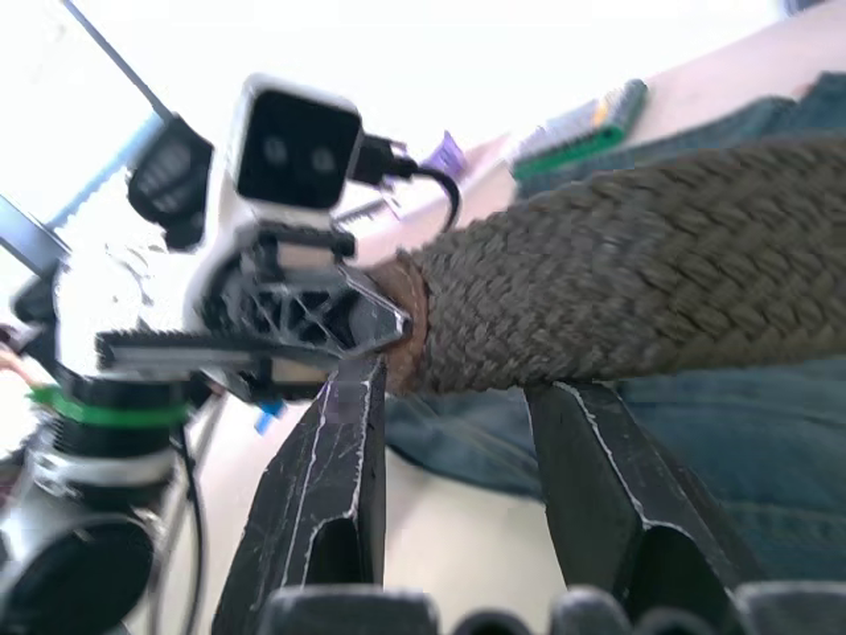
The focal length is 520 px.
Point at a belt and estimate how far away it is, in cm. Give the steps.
Position in the image: (636, 278)
Edge pixels: (603, 174), (626, 377)
Size in the image = sqrt((626 - 603)^2 + (377 - 174)^2) = 204 px
Physical size: about 3.3 cm
Distance from the camera = focal length * physical size / size in the image = 520 * 3.3 / 204 = 8.4 cm
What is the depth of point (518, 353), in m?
0.089
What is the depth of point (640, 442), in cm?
6.7
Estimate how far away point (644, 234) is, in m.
0.078
